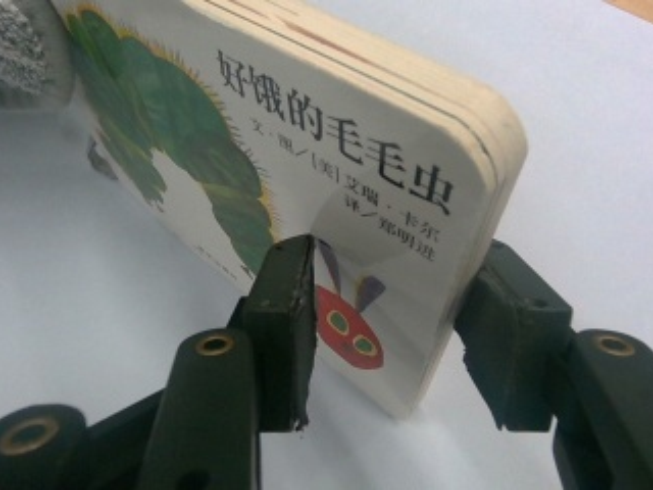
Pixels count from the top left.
the book @ (321,182) range from camera: 85 mm
deeper of the spot at (125,458) and the spot at (331,309): the spot at (331,309)
camera depth of the spot at (313,68): 69 mm
camera-to-spot at (617,164) distance: 221 mm
the spot at (613,303) depth: 177 mm
lens-to-spot at (268,243) distance: 131 mm
the spot at (617,164) distance from the spot at (268,243): 194 mm
